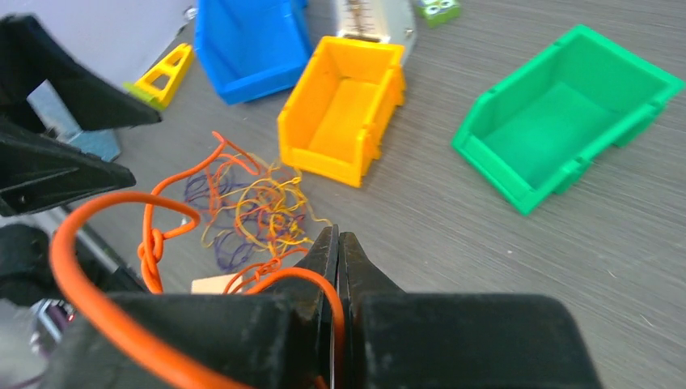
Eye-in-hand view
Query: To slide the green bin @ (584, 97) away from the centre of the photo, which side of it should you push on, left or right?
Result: Left
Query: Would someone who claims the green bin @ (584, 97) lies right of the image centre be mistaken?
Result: No
